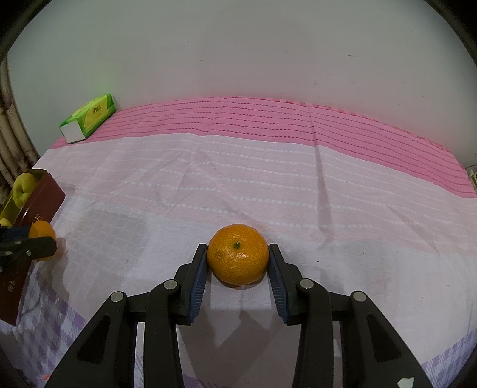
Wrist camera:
(1) In this image, is the tan round fruit seen at (237, 252) narrower than 6cm? Return a boolean.
Solution: true
(2) The tan round fruit seen at (237, 252) is how far from the camera?
Solution: Approximately 9.9cm.
